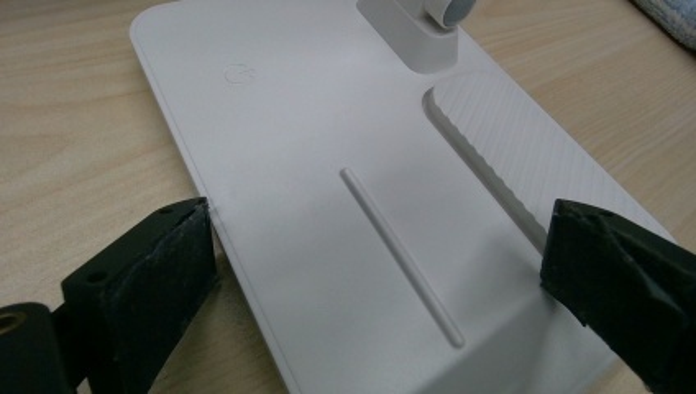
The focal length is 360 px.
> Of pixel (611,81) and pixel (304,151), which one is farther from the camera?
pixel (611,81)
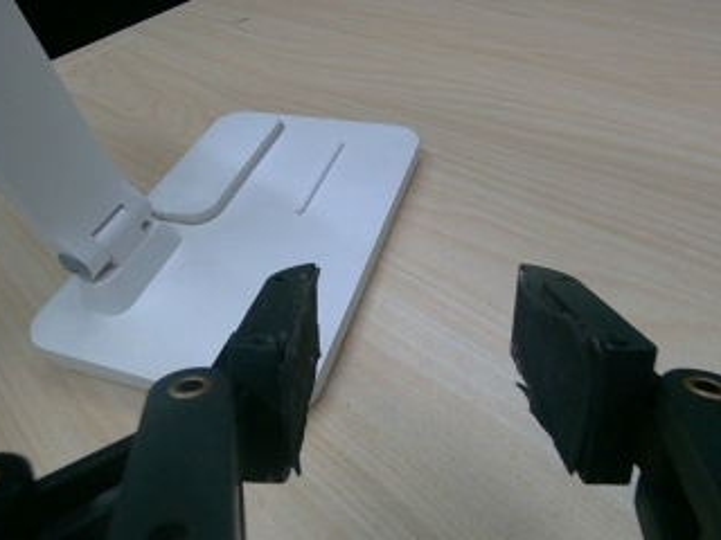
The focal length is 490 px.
> Of pixel (127,232) and pixel (395,487), which one is farther from the camera?
pixel (127,232)
